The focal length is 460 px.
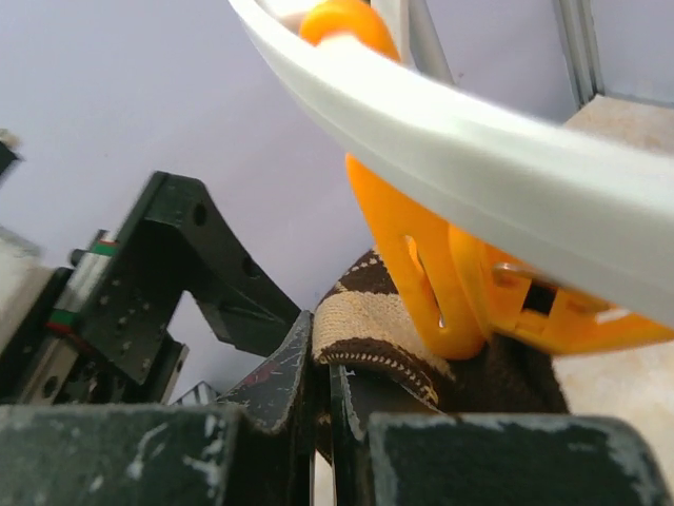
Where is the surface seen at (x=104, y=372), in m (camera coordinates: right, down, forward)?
(-0.076, 0.039, 0.148)

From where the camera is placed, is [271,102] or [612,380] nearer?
[612,380]

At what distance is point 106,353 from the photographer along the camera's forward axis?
0.447 ft

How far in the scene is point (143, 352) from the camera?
6.17 inches

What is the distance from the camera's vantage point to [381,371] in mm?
93

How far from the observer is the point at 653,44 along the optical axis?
0.564 metres

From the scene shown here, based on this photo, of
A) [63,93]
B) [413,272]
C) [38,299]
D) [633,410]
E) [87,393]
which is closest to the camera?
[413,272]

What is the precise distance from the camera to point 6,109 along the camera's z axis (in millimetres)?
434

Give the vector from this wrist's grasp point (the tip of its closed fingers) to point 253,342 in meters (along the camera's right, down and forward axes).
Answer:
(-0.033, 0.018, 0.052)

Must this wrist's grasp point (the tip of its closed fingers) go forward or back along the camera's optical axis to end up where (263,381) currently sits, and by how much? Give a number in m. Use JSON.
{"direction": "back", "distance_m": 0.062}

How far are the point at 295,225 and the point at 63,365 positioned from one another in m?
0.487

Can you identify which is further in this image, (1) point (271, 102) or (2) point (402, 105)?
(1) point (271, 102)

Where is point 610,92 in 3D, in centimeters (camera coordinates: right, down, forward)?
(40.1, -23.6, 66.2)

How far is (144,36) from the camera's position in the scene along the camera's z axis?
17.76 inches

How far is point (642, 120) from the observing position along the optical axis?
578mm

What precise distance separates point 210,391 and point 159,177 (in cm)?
57.4

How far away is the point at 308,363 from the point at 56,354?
7.5cm

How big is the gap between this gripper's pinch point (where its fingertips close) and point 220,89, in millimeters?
424

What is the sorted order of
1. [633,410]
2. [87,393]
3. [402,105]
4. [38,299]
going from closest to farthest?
1. [402,105]
2. [38,299]
3. [87,393]
4. [633,410]

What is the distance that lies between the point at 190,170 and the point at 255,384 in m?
0.482

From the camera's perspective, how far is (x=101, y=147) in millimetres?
481

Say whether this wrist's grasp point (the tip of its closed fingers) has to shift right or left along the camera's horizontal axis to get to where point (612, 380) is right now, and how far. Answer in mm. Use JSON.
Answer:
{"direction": "right", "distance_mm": 246}

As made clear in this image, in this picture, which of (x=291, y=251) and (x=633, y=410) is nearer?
(x=633, y=410)

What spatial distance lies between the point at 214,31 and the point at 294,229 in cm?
25.3

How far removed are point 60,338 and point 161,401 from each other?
0.257 feet

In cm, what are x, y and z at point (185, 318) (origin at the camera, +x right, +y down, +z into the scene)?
(-20.5, 8.9, 61.6)

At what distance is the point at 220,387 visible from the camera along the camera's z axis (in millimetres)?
680
